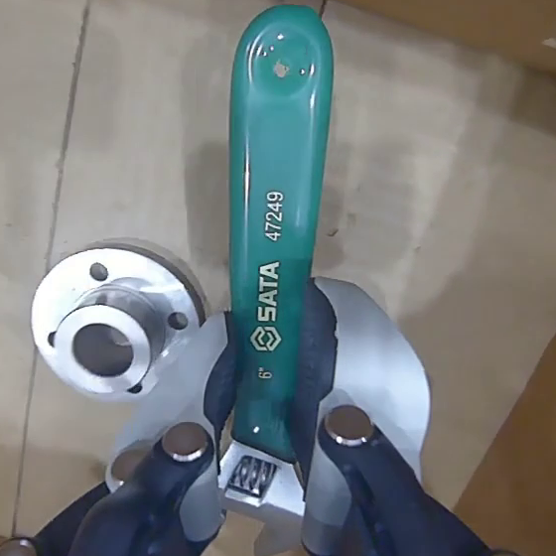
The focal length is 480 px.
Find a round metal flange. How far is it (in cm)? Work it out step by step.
Position in the image: (111, 315)
Opposite edges: (60, 378), (162, 252)
Apparent span = √((162 − 60)² + (378 − 252)²) = 162 px
True span ≈ 5.1 cm
Depth = focal length × true span / apparent span = 480 × 5.1 / 162 = 15.1 cm
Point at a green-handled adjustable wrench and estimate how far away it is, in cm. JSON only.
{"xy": [283, 67], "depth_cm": 9.8}
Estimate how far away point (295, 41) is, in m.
0.096
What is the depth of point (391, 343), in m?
0.105
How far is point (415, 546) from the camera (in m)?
0.069
